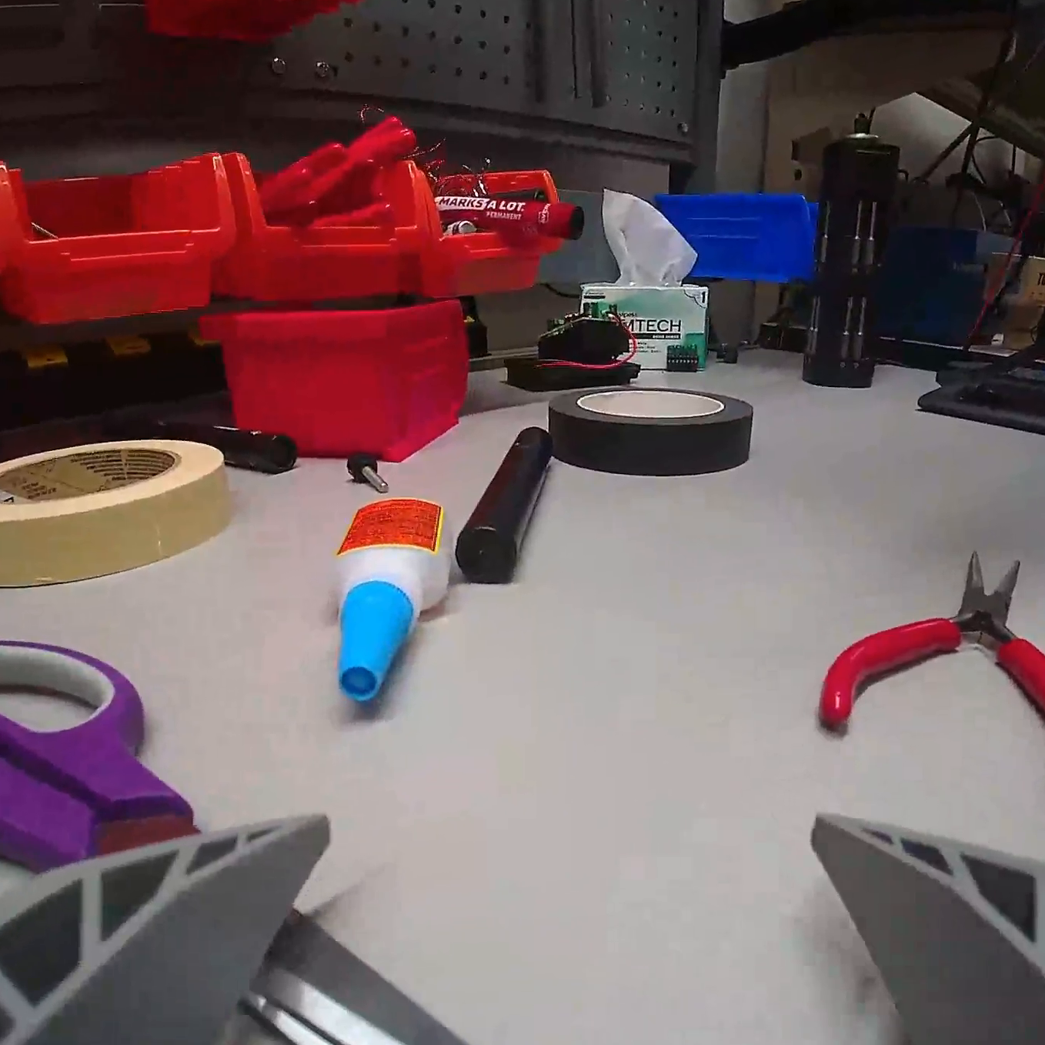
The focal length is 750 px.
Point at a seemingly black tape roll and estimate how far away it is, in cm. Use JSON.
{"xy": [648, 432], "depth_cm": 36.0}
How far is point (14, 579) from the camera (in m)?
0.24
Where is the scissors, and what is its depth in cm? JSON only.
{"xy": [32, 798], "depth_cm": 13.0}
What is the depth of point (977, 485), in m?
0.37
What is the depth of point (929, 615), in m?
0.23
